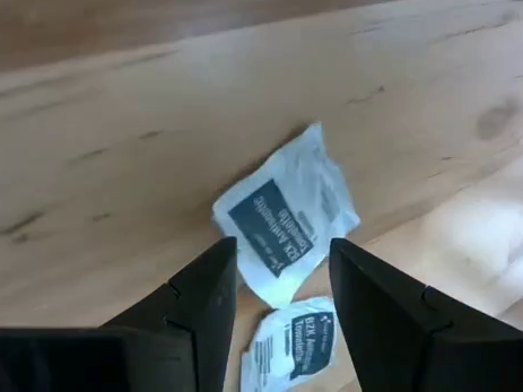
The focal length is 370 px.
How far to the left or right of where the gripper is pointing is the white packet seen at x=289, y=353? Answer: 0.8 centimeters to the right, roughly.
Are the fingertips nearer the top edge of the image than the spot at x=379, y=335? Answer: Yes.
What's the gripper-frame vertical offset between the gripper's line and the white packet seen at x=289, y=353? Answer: Estimate: 6.5 centimeters down.
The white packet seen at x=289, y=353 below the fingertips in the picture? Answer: Yes.
